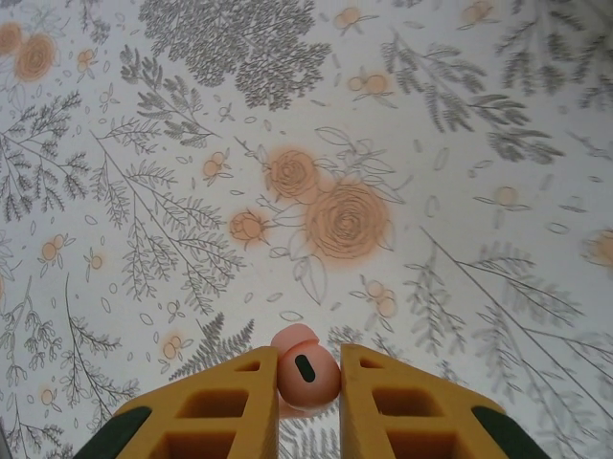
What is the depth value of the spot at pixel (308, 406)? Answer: Approx. 0.085 meters
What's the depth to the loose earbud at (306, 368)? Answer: Approx. 0.086 meters
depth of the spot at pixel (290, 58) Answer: Approx. 0.226 meters
